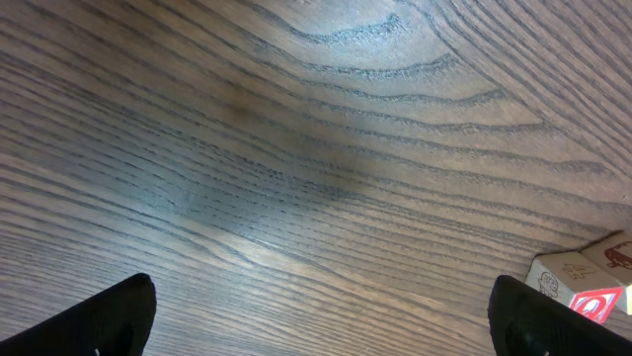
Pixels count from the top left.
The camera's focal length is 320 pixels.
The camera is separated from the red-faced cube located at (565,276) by 18.3 cm.
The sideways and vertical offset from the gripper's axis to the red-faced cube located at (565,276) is 14.4 cm to the right and 5.9 cm down.
